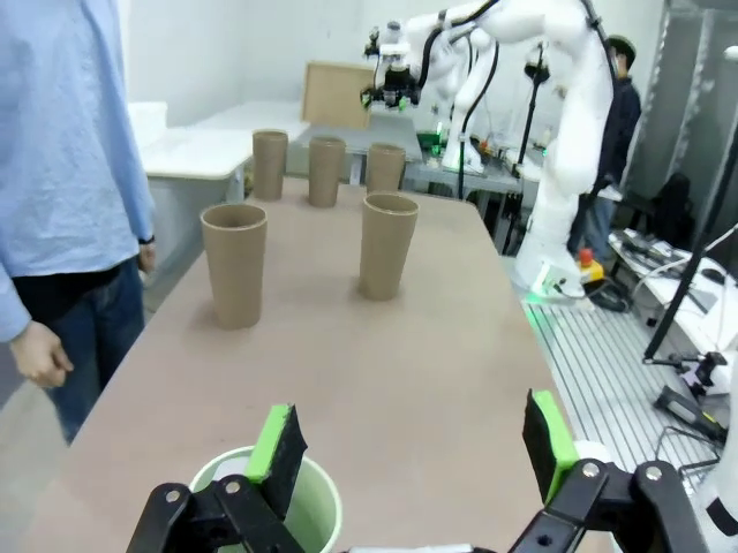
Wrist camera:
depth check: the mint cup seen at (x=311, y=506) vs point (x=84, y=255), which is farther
Point (x=84, y=255).
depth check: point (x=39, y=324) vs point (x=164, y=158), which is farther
Point (x=164, y=158).
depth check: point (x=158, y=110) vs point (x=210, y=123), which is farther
Point (x=210, y=123).
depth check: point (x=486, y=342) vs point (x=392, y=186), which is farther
Point (x=392, y=186).
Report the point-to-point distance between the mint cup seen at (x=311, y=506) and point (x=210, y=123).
~2493 millimeters.
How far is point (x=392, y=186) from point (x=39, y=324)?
~789 millimeters.
